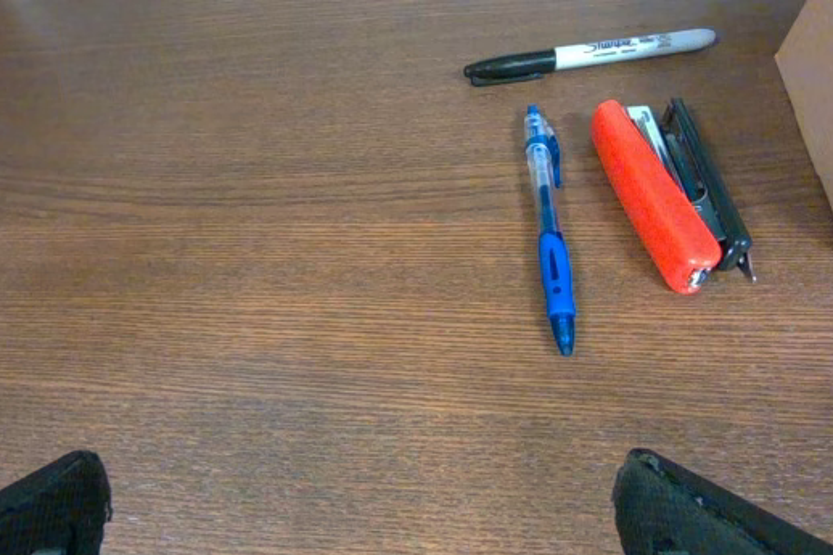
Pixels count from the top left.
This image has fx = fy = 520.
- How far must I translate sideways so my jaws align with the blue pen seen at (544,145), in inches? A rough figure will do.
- 3 in to the right
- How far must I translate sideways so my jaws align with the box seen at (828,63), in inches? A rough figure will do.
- 8 in to the right
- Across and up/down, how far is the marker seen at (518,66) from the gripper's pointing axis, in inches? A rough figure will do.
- 3 in to the right / 2 in up
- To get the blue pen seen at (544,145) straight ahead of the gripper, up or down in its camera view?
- up
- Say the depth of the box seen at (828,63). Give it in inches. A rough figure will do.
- around 9 in
